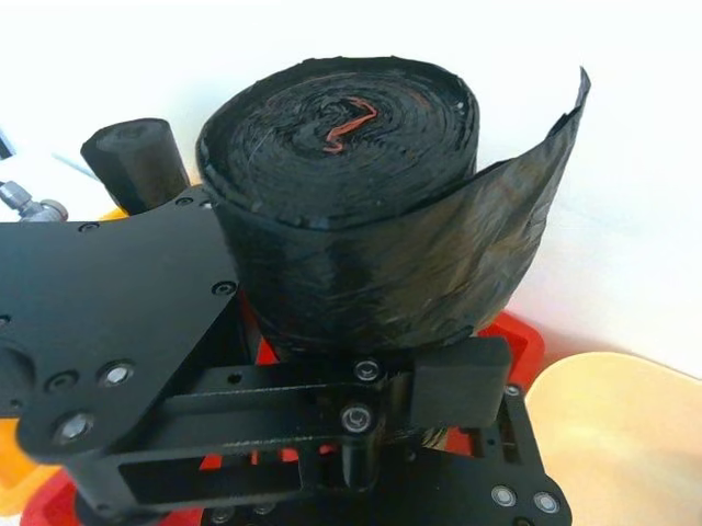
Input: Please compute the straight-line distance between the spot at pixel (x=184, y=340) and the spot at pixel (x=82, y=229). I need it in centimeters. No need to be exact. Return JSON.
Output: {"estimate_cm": 6}
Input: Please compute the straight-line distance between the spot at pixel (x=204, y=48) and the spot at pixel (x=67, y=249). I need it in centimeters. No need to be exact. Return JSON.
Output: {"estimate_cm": 27}
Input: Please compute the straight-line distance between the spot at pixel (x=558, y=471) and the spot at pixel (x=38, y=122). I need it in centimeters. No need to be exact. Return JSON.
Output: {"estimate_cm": 78}
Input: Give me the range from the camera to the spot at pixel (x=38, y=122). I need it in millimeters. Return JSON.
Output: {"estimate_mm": 633}
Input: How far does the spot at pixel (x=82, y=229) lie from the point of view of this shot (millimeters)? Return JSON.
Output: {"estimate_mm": 116}
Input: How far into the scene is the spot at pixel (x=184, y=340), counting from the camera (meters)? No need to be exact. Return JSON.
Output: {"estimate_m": 0.08}
